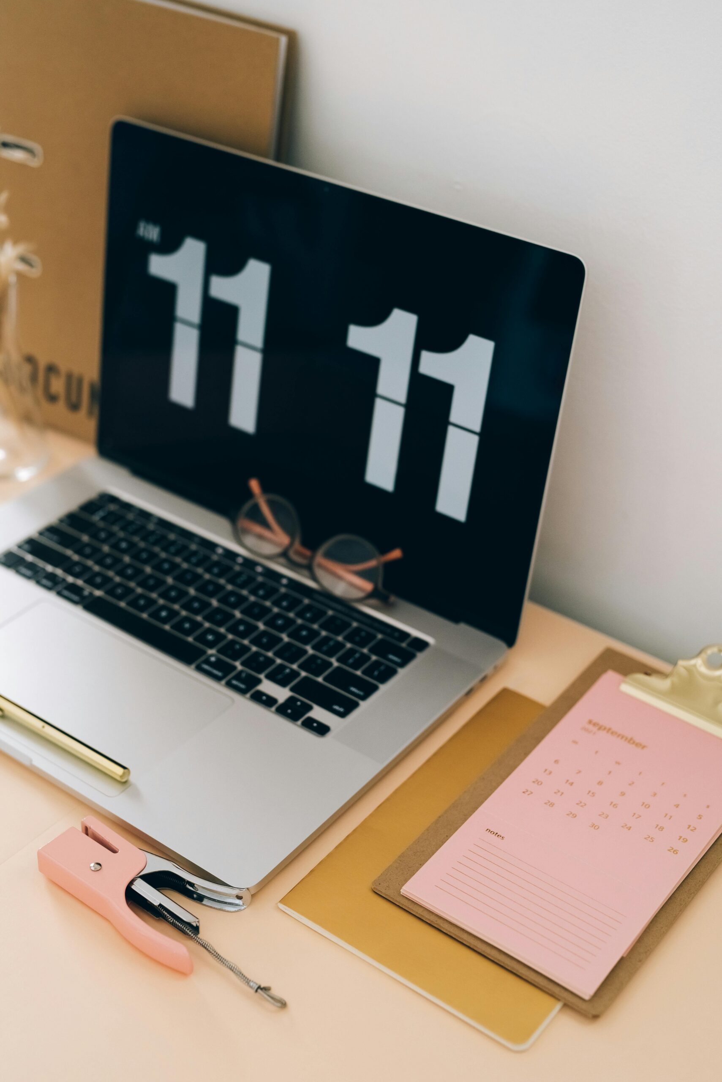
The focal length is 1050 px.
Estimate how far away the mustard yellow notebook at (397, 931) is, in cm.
61.7
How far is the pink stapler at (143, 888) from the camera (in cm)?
61.7
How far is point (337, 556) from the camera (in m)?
0.872
